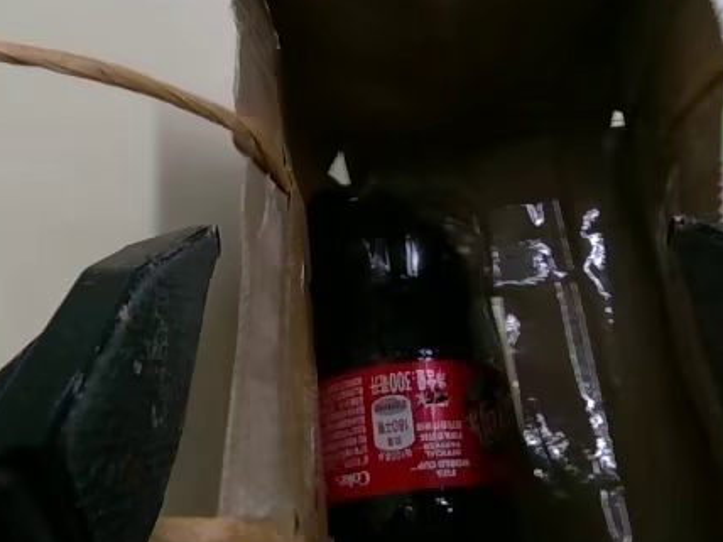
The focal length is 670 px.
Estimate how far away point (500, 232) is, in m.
0.19
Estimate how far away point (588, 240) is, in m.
0.18
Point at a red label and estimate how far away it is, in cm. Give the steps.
Location: (402, 424)
Edges: (397, 364), (413, 489)
Size in the image = √((413 - 397)² + (489 - 364)²) = 126 px
Real size ≈ 2.9 cm
Distance from the camera = focal length · real size / size in the image = 670 · 2.9 / 126 = 15.4 cm
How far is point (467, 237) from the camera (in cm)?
19.1
